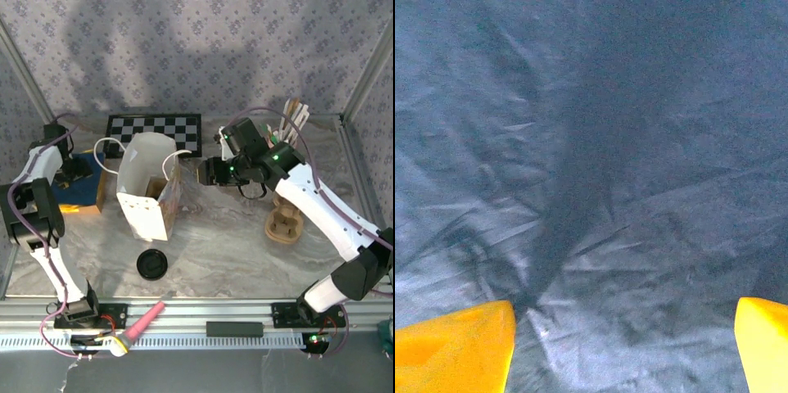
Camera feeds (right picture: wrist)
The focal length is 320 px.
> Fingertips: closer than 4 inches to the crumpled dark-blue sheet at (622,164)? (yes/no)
yes
